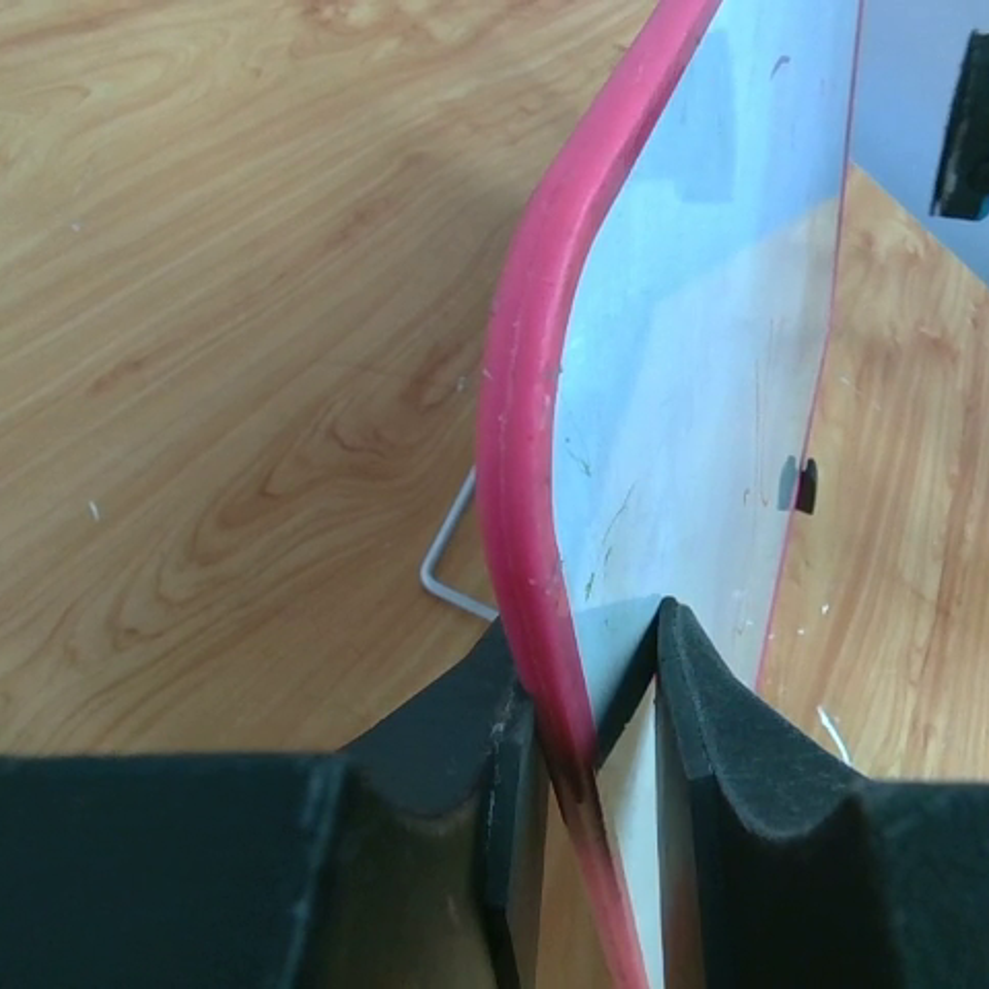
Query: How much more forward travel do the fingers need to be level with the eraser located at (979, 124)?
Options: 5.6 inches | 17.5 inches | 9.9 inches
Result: 9.9 inches
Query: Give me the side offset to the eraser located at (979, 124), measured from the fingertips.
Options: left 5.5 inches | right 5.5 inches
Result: right 5.5 inches
